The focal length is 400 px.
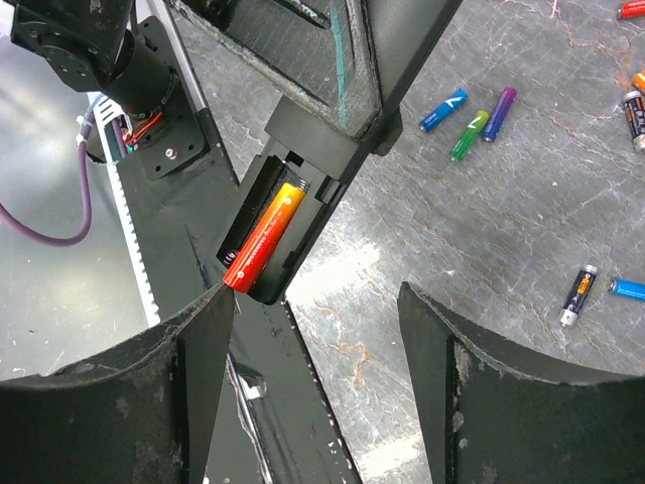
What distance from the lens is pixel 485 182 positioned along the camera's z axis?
0.295 metres

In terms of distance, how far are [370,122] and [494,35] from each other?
27.2cm

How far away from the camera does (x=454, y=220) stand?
0.296m

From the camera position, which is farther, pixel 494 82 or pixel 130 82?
pixel 130 82

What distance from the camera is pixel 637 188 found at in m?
0.263

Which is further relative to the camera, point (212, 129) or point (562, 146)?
point (212, 129)

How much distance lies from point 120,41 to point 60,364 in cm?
30.2

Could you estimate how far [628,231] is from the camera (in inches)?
10.18

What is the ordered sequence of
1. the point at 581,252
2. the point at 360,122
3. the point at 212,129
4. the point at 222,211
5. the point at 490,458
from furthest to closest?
the point at 212,129 > the point at 222,211 > the point at 581,252 > the point at 360,122 > the point at 490,458

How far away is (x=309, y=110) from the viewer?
0.128m

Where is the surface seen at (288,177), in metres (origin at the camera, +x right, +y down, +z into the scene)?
(-0.012, -0.024, 0.145)

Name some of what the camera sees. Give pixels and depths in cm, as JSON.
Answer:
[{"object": "orange battery", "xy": [264, 234], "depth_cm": 14.1}]

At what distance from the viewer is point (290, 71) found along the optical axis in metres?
0.129

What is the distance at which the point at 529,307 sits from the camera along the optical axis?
26.7 centimetres

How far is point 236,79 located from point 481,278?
29.8 centimetres

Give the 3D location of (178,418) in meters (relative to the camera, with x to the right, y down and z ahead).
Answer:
(-0.033, 0.041, 0.090)

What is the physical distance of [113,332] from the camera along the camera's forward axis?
0.367 meters

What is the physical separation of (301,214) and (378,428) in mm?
206
